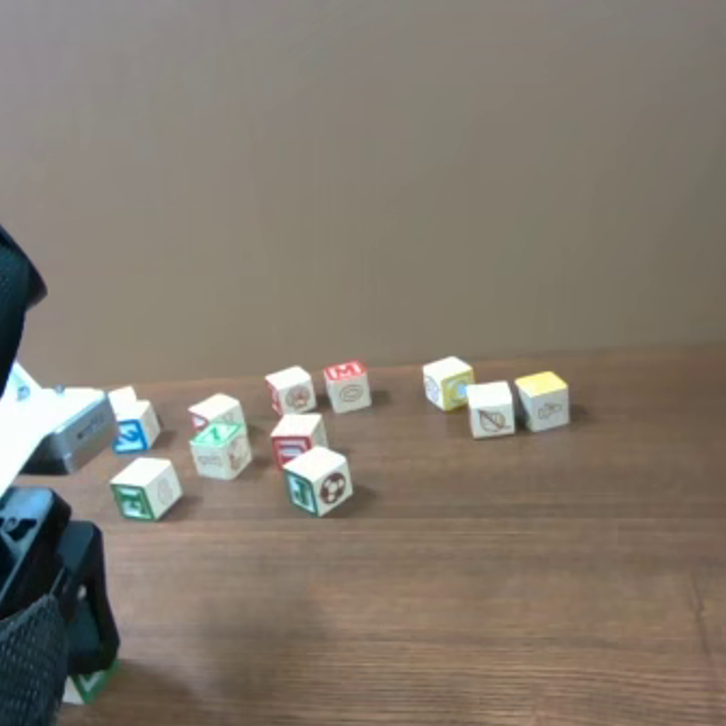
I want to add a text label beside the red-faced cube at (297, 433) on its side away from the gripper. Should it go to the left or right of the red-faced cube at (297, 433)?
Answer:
left
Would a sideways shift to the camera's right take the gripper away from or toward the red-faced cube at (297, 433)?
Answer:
away from
